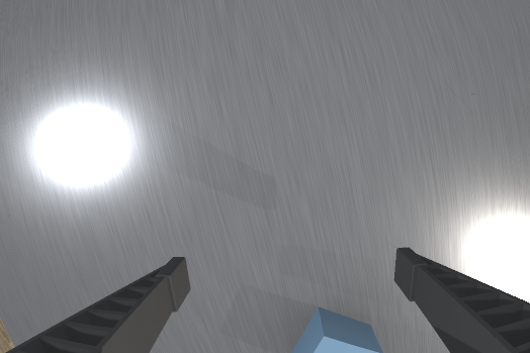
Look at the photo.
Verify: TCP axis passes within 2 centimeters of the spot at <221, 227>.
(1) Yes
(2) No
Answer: 2
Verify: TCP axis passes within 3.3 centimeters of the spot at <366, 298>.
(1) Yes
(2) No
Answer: 2
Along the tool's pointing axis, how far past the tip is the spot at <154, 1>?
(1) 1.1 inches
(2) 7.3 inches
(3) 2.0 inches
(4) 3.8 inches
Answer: 3
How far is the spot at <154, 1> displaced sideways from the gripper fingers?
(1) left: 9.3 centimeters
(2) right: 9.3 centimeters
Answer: 1
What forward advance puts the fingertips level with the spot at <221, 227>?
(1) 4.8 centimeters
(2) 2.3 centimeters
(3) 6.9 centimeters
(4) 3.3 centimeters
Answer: 1
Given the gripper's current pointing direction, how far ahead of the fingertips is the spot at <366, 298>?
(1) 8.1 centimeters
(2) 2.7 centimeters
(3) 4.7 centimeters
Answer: 3
